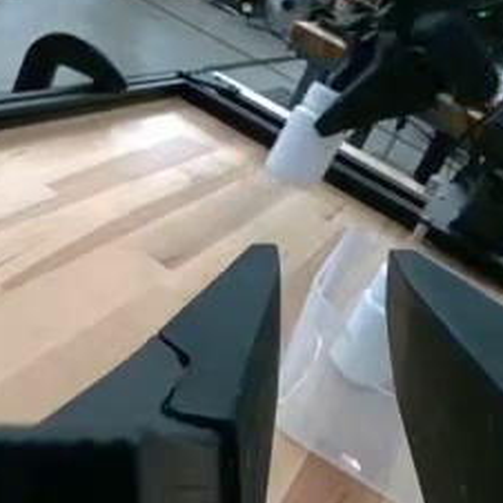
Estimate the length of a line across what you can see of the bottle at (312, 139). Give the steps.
Physical span ≈ 4.2 cm
Opposite edges: (286, 123), (335, 153)
Span in the image = sqrt((335 - 286)^2 + (153 - 123)^2) = 57 px
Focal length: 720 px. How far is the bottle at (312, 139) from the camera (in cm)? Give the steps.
Depth = focal length * physical span / span in the image = 720 * 4.2 / 57 = 53.1 cm
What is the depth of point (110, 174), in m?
0.60
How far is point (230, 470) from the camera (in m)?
0.06
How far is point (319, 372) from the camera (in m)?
0.39
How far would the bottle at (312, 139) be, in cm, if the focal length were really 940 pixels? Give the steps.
Depth = focal length * physical span / span in the image = 940 * 4.2 / 57 = 69.3 cm
